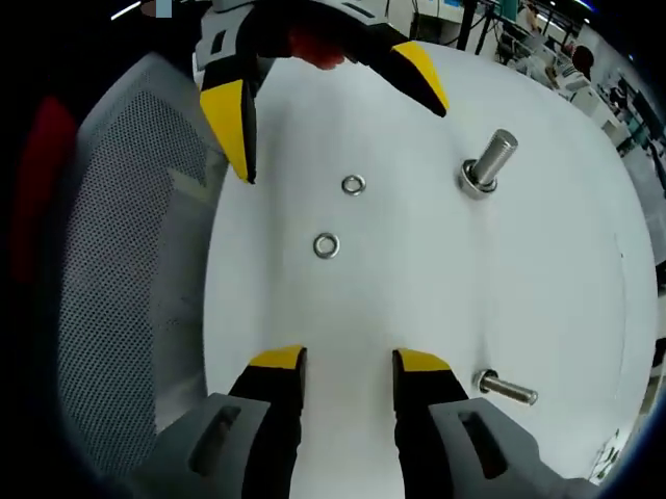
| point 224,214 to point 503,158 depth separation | 0.06 metres |
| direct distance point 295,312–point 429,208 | 0.13 metres |
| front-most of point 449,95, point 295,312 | point 295,312 |
